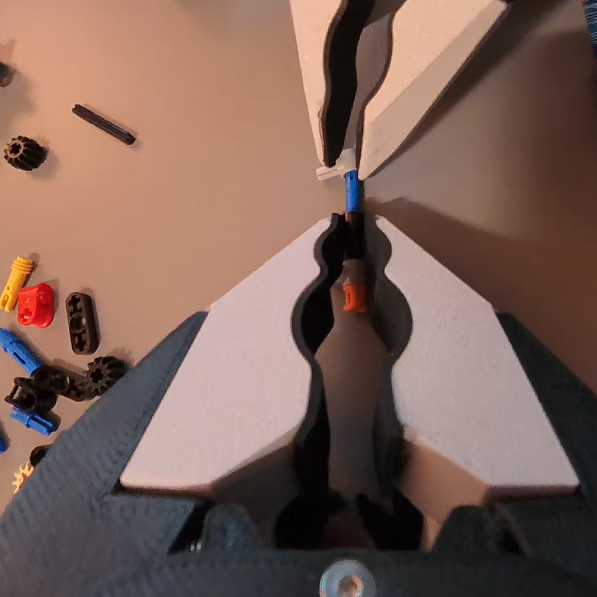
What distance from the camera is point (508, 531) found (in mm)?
58

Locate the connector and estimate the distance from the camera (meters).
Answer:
(335, 169), 0.155 meters

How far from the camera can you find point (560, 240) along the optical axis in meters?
0.131

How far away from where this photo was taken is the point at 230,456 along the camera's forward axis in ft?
0.230

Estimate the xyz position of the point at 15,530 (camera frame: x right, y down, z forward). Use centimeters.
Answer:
(-3.5, 2.9, 6.5)

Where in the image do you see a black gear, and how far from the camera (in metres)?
[24, 153], 0.191 metres

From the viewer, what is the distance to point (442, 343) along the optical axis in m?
0.085

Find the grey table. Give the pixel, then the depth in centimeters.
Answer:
(161,57), 18.9 centimeters

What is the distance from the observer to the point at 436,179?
146mm

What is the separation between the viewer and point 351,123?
159mm

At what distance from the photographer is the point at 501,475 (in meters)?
0.063

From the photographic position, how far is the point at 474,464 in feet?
0.211
